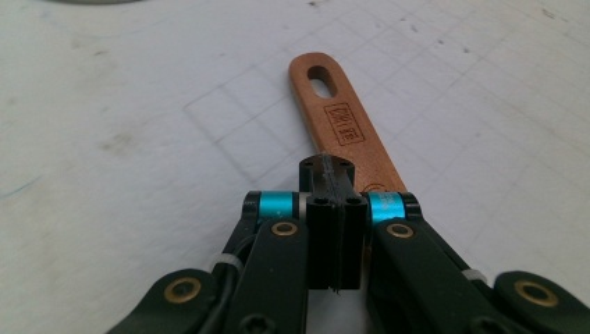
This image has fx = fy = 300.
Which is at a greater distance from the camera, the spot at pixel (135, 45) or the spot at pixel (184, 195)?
The spot at pixel (135, 45).
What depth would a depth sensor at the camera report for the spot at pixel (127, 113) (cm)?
12.7 cm.
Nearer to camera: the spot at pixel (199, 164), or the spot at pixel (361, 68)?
The spot at pixel (199, 164).
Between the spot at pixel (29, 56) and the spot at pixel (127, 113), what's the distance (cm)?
6.1 cm.
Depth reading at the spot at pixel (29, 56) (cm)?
13.9 cm.
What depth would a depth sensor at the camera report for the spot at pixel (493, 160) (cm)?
12.8 cm.
